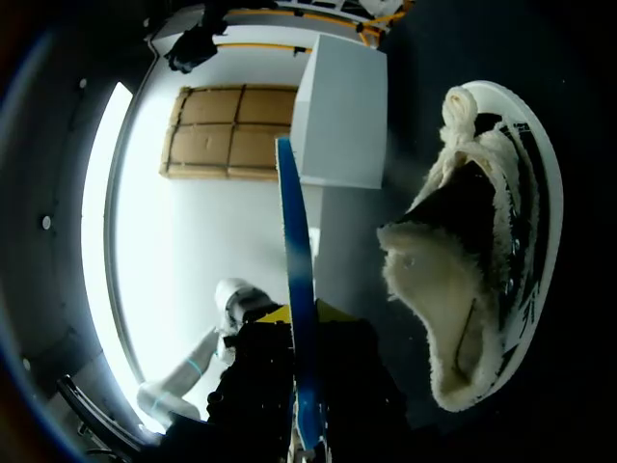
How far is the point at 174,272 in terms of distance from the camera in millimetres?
1397

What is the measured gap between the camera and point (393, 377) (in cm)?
22.1

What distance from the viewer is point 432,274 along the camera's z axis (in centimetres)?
11.8

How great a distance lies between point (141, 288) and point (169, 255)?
0.492 m

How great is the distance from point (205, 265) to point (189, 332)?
68.8cm

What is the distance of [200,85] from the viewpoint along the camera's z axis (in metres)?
1.312

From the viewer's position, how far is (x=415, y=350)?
0.648 feet

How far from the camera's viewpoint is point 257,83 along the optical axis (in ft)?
4.388

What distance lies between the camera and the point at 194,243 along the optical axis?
1427mm

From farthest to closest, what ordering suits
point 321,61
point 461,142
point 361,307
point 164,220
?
1. point 164,220
2. point 361,307
3. point 321,61
4. point 461,142

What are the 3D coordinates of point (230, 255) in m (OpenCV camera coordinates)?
(-0.600, 0.201, 1.492)

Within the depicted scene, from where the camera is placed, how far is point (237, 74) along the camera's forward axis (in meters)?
1.356

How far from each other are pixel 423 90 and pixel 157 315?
7.095 ft

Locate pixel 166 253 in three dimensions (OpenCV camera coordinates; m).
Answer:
(-1.168, 0.198, 1.376)

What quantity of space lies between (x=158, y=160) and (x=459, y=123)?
1.897 m

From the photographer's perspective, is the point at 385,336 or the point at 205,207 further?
the point at 205,207

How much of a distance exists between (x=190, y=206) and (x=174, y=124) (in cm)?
70.5

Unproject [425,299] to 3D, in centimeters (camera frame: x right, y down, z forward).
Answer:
(8.0, 4.8, 11.8)

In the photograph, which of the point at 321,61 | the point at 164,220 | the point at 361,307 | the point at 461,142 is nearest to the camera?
the point at 461,142

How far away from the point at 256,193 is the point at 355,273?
1.240m

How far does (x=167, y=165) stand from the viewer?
1242 millimetres

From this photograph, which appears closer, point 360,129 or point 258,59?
point 360,129

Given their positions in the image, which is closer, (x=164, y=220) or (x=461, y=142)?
(x=461, y=142)
